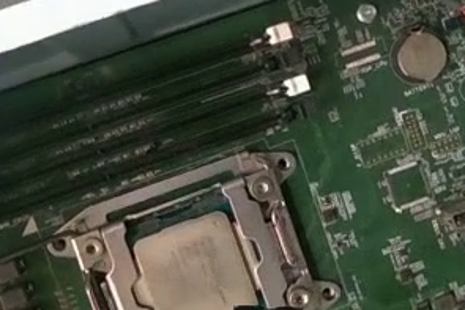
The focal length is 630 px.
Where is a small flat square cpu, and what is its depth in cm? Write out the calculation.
Location: (193, 280)
Endpoints: (135, 298), (243, 259)
Size in the image = sqrt((243 - 135)^2 + (298 - 259)^2) = 115 px
Actual size: about 4.4 cm
Distance = focal length * actual size / size in the image = 630 * 4.4 / 115 = 24.1 cm
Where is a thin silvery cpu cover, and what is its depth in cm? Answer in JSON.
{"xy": [111, 293], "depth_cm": 24.0}
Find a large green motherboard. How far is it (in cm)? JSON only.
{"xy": [418, 181], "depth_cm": 25.6}
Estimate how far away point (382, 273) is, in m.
0.255
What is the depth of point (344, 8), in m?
0.254
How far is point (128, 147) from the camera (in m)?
0.245
